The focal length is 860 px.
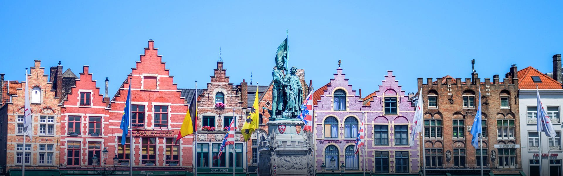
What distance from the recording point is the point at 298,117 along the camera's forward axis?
42031 mm

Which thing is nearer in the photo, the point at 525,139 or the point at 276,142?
the point at 276,142

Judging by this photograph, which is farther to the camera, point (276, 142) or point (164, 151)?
point (164, 151)

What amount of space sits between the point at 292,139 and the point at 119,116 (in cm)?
2110

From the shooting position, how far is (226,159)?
2333 inches

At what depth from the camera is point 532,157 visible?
203ft

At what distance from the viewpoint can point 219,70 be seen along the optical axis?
59.8 m

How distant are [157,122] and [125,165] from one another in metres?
3.61

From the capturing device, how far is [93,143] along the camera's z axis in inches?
2275

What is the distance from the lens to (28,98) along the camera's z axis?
5338 centimetres

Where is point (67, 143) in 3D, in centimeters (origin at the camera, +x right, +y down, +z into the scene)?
(-1425, 368, 5728)

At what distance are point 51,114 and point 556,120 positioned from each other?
35466 millimetres

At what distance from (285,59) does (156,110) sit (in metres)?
18.8

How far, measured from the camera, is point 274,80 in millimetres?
41906

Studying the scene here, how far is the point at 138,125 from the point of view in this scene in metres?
58.4

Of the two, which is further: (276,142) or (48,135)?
(48,135)

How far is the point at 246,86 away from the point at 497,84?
18.1 metres

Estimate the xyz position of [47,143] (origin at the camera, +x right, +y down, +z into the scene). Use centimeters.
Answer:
(-1551, 365, 5719)

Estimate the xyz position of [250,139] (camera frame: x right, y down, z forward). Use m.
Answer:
(-2.14, 3.59, 60.00)

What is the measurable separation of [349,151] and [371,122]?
2636mm

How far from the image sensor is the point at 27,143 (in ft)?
188
